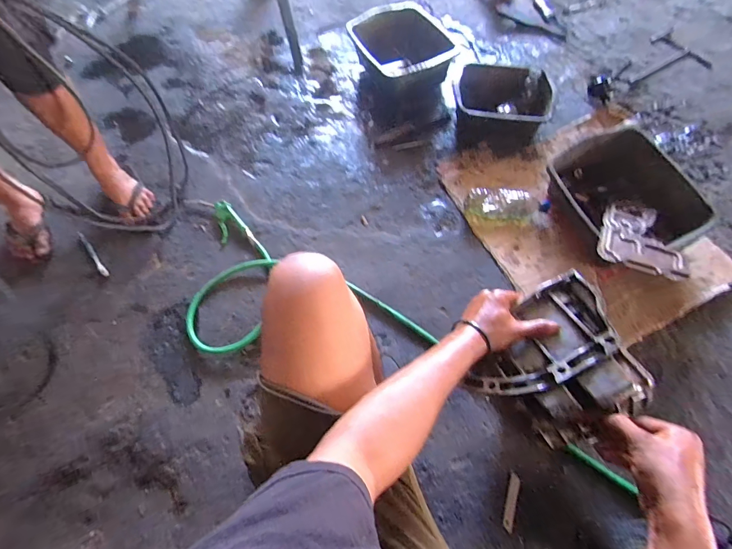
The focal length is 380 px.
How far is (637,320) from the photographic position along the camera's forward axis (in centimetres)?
91.7

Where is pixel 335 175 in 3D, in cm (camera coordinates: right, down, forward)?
(-9.0, -29.7, 112.7)

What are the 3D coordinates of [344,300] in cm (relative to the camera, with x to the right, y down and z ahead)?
(-2.7, 3.2, 47.2)

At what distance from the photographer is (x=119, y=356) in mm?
910

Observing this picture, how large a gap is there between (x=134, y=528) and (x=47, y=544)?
0.175 metres

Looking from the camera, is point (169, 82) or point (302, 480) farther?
point (169, 82)

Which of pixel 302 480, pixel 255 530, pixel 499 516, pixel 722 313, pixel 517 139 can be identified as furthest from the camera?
pixel 517 139

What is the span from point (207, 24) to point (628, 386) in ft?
5.939

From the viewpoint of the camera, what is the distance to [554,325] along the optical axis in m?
0.532

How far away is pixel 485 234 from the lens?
1013mm

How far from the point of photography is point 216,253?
1023 millimetres

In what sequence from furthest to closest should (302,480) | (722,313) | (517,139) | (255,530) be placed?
(517,139)
(722,313)
(302,480)
(255,530)

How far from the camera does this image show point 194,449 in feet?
2.691

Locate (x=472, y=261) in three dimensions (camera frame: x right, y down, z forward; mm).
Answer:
(282, -35, 993)

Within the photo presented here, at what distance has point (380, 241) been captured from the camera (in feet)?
3.424

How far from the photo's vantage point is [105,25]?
1.503 meters

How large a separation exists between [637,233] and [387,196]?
62.4cm

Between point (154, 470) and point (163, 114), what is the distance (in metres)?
0.917

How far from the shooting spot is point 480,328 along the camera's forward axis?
0.534 meters

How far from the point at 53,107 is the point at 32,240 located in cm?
37.8

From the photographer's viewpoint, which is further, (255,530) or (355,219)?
(355,219)

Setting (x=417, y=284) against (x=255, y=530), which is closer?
(x=255, y=530)

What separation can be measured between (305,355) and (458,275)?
0.637 metres
